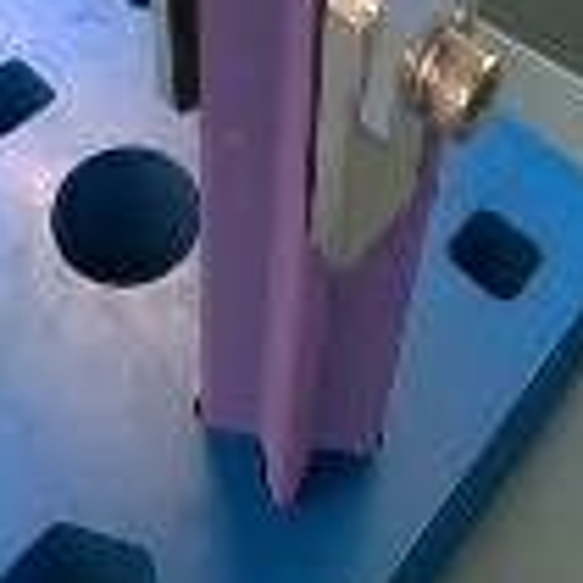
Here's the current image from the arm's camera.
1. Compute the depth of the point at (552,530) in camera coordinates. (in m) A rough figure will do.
Depth: 0.26m.
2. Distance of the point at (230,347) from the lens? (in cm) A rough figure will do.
18cm, roughly.
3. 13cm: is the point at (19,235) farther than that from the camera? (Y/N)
Y
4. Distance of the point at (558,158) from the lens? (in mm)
267mm or so.
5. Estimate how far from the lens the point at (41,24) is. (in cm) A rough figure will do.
Maybe 28cm.
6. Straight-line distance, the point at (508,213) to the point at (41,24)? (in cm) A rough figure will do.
I get 16cm.
